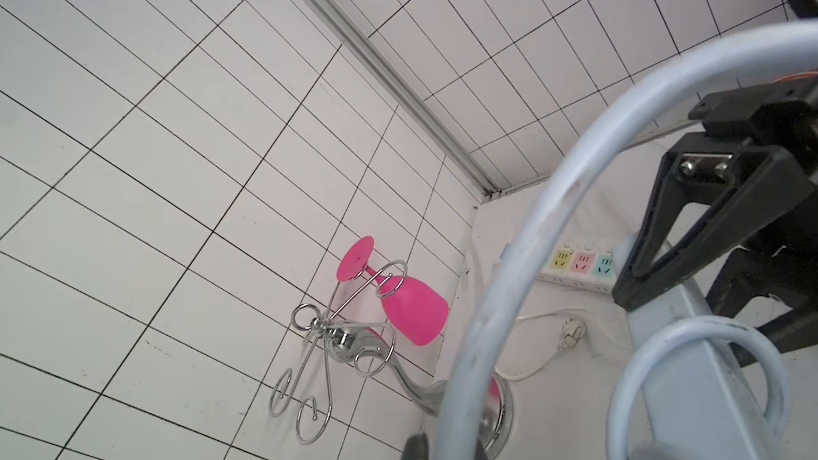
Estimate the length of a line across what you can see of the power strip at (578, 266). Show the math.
Actual size ≈ 7.6 cm
Edges: (574, 287), (584, 238)
Size in the image = √((584 - 574)² + (287 - 238)²) = 50 px
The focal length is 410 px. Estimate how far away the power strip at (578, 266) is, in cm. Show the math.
Distance = focal length × actual size / size in the image = 410 × 7.6 / 50 = 62.3 cm
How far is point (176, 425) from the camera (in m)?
0.49
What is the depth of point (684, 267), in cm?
16.9
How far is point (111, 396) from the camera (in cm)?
45.5
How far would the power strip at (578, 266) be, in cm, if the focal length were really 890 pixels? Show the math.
Distance = focal length × actual size / size in the image = 890 × 7.6 / 50 = 135.3 cm
